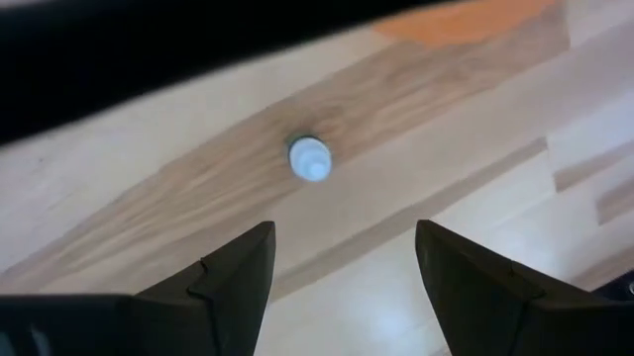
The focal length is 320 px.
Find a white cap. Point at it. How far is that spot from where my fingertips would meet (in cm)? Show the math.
Where the fingertips would meet: pixel (349, 237), depth ≈ 11.0 cm
White cap: pixel (309, 153), depth ≈ 13.9 cm
Ahead = object depth − fingertip depth = 13.9 − 11.0 = 2.9 cm
Right of the fingertips ≈ -1.4 cm
Down from the fingertips ≈ -3.1 cm
Straight-line distance = √(ahead² + right² + down²) = √(2.9² + (-1.4)² + (-3.1)²) = 4.5 cm
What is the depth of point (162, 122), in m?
0.16
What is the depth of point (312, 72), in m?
0.16
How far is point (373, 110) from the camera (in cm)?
17.5
